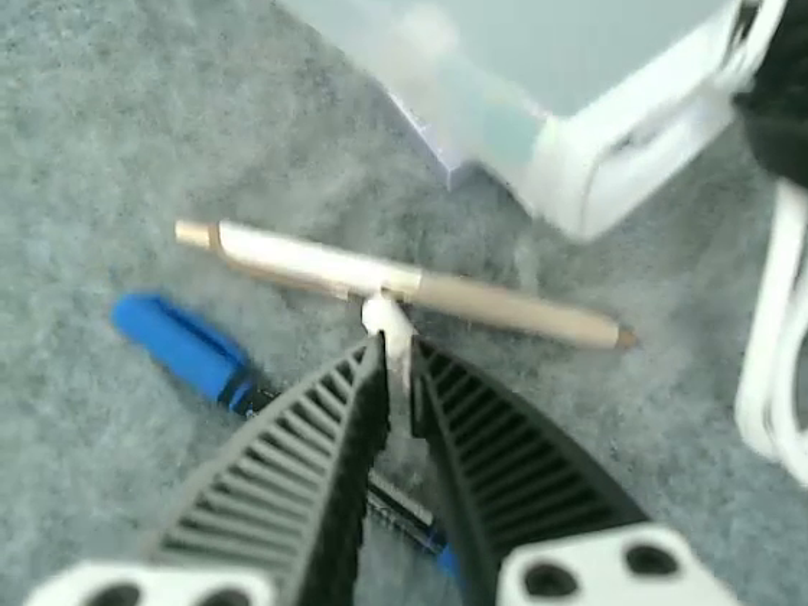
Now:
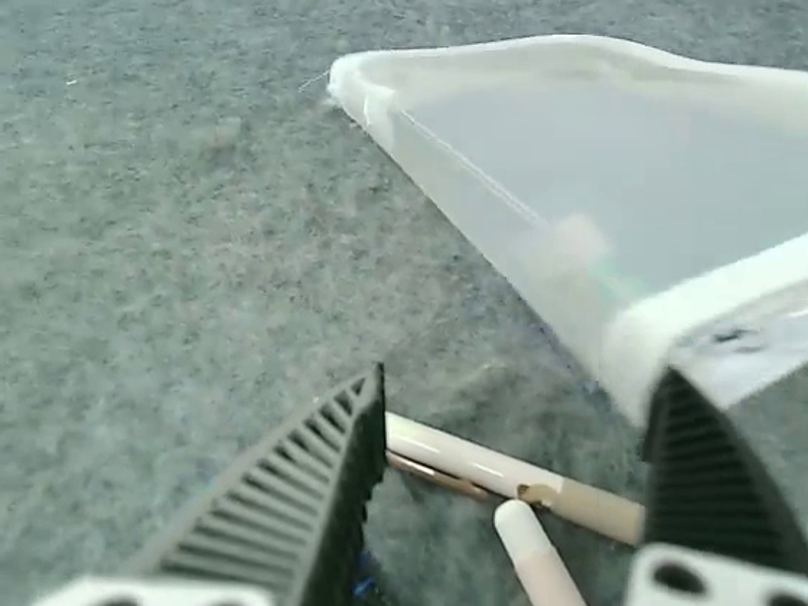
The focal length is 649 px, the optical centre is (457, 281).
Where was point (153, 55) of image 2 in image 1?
out of view
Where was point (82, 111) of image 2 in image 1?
out of view
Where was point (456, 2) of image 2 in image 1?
out of view
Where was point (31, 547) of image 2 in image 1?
out of view
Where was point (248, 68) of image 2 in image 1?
out of view
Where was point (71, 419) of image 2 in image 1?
out of view
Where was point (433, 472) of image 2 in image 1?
[304, 279]
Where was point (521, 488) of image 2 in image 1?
[388, 284]
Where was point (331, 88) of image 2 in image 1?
out of view
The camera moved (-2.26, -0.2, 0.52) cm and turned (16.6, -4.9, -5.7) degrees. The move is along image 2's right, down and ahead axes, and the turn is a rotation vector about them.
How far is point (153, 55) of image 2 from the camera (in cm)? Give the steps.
In image 1: out of view, so can't triangulate
Depth by eye ≈ 25.0 cm
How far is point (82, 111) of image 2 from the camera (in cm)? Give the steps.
In image 1: out of view, so can't triangulate
Depth by eye ≈ 23.5 cm
